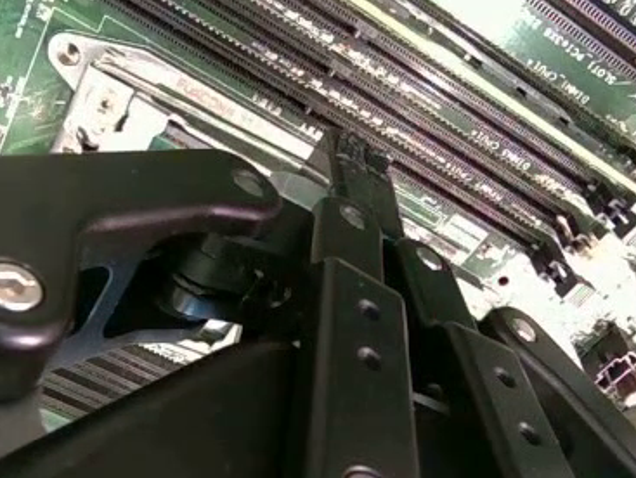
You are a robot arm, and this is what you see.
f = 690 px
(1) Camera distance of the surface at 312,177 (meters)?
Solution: 0.160 m
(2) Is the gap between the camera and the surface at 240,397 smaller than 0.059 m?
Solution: no
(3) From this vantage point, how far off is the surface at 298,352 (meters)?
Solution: 0.091 m
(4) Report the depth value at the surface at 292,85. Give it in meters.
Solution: 0.164 m
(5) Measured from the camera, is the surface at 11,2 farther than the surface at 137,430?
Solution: yes
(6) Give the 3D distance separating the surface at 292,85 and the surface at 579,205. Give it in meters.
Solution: 0.080 m
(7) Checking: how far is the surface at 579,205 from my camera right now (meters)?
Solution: 0.181 m
